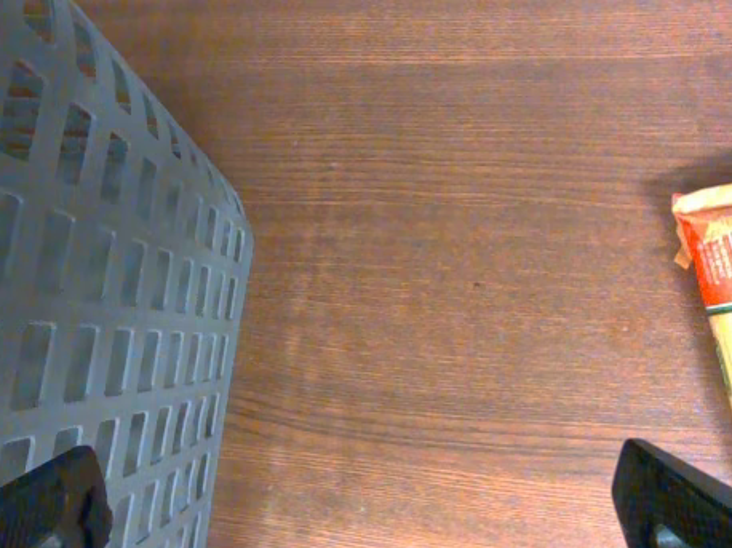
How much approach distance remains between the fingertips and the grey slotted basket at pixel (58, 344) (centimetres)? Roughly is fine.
The grey slotted basket at pixel (58, 344): 8cm.
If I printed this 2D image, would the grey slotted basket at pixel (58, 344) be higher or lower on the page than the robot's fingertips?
In the 2D image, the grey slotted basket at pixel (58, 344) appears higher than the robot's fingertips.
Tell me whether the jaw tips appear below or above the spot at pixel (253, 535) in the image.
The jaw tips appear above the spot at pixel (253, 535) in the image.
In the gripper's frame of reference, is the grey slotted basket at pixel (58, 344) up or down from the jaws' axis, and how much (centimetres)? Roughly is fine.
The gripper should go 2cm down.
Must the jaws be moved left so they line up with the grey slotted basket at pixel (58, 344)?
yes
